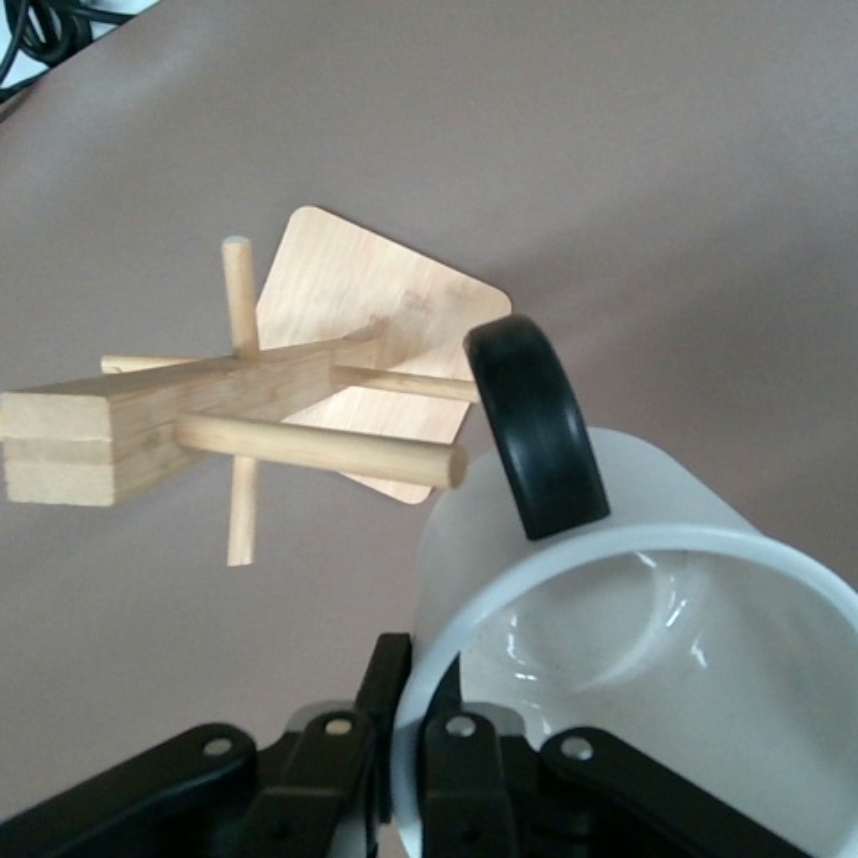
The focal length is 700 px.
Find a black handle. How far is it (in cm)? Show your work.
Location: (535, 429)
Edges: (502, 320), (571, 527)
Span in pixels = √((571 - 502)² + (527 - 320)²) = 218 px
Actual span ≈ 3.8 cm
Distance = focal length × actual span / span in pixels = 700 × 3.8 / 218 = 12.2 cm
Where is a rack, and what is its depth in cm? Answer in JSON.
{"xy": [115, 438], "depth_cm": 15.1}
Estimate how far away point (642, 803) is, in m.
0.097
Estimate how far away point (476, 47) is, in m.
0.446
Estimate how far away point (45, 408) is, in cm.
14.9
